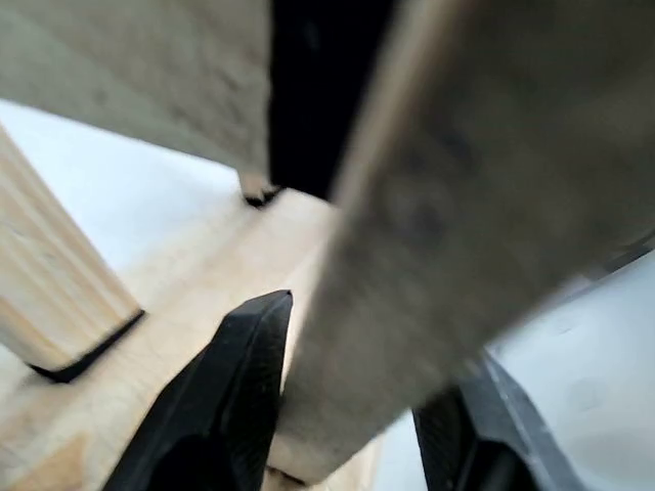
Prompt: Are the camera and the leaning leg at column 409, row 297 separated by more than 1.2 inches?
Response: yes

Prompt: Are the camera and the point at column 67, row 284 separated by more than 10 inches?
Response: no

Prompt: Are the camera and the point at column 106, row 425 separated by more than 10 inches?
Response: no

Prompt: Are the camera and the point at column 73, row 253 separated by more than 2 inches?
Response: yes

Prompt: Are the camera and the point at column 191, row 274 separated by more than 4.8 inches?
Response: yes

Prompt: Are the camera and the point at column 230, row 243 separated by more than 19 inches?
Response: no

